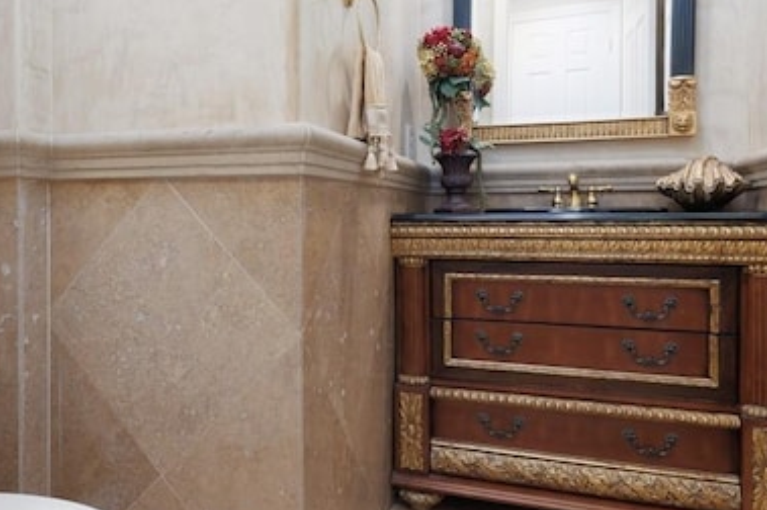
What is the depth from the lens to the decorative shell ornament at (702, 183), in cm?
183.2
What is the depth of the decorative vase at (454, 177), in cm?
218.2
